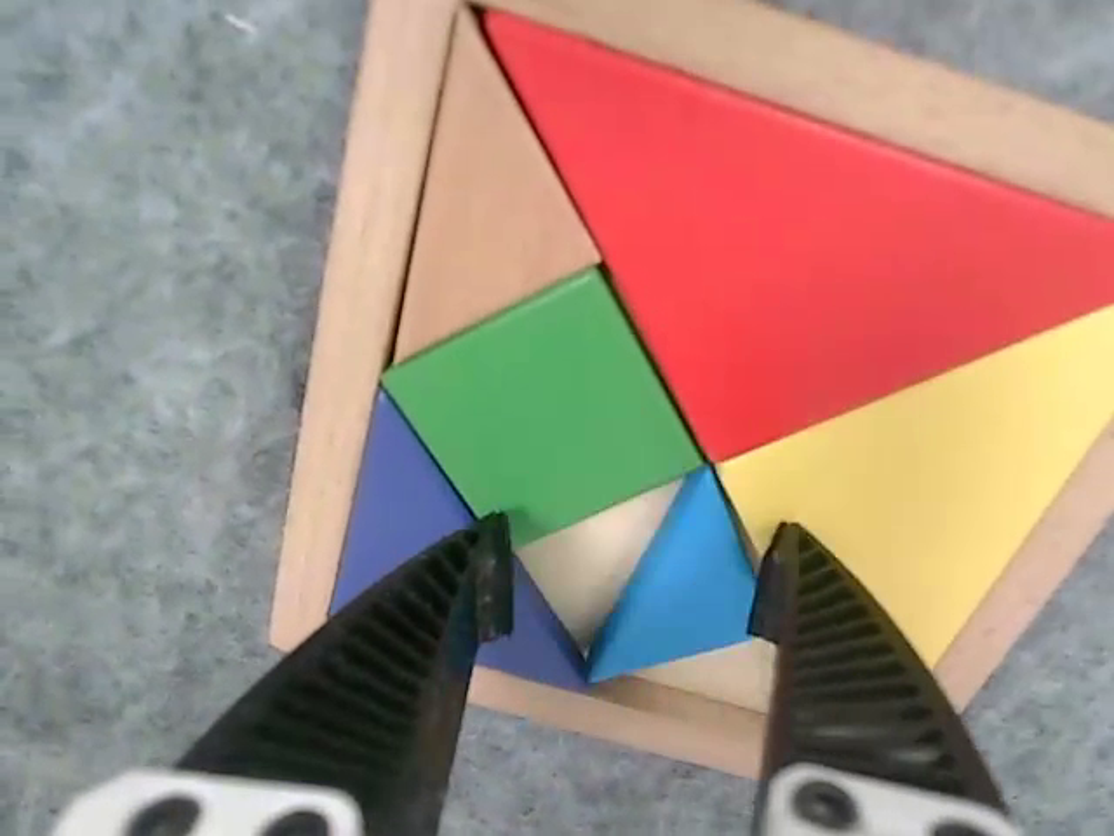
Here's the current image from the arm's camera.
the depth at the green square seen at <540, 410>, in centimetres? 12.4 cm
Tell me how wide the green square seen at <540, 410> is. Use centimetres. 3.8 cm
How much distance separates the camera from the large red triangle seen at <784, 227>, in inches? 4.3 in
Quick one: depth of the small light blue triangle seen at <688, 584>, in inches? 5.4 in
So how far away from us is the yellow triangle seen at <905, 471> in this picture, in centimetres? 12.5 cm
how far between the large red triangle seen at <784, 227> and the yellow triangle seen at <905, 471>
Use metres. 0.045 m
